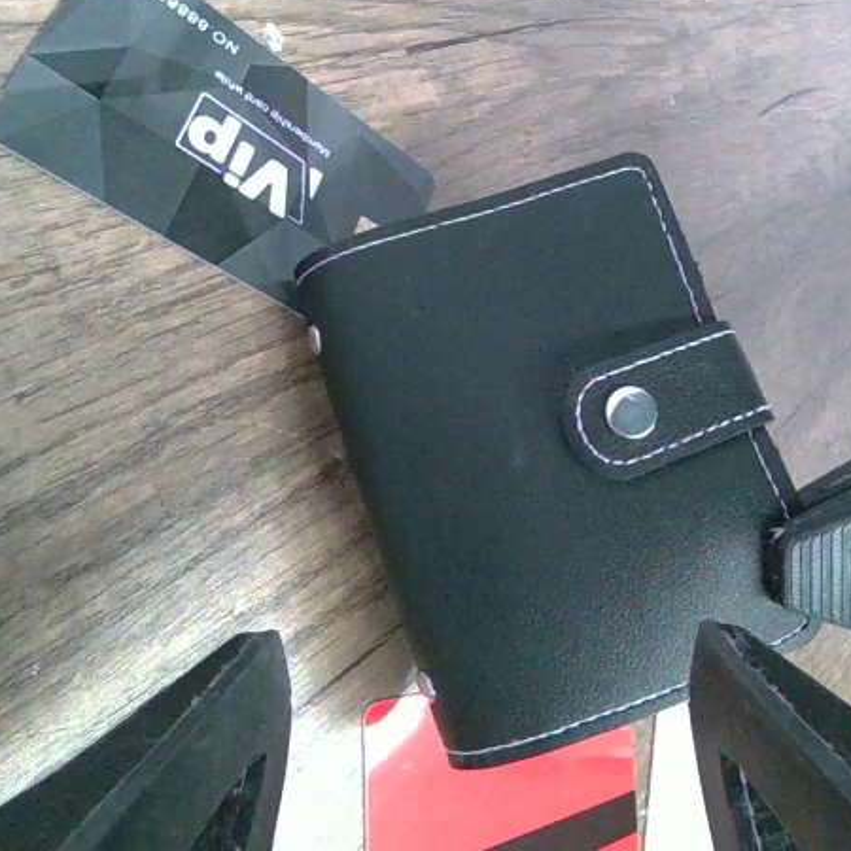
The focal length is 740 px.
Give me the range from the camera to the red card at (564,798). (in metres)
About 0.188 metres from the camera.

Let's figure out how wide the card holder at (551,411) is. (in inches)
3.0 inches wide.

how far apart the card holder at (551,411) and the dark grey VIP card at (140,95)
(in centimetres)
My estimate is 10.2 centimetres.

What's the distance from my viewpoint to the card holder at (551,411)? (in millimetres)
Somewhere near 141 millimetres.

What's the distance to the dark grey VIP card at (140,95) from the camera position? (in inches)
Around 5.7 inches.

